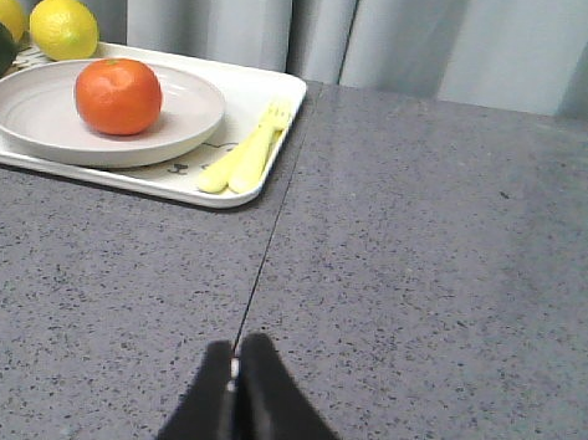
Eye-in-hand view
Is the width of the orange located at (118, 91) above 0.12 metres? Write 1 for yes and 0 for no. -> 0
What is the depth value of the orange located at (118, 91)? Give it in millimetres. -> 480 millimetres
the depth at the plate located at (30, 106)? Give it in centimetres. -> 54.7 centimetres
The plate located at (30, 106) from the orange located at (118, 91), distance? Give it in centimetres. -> 11.4 centimetres
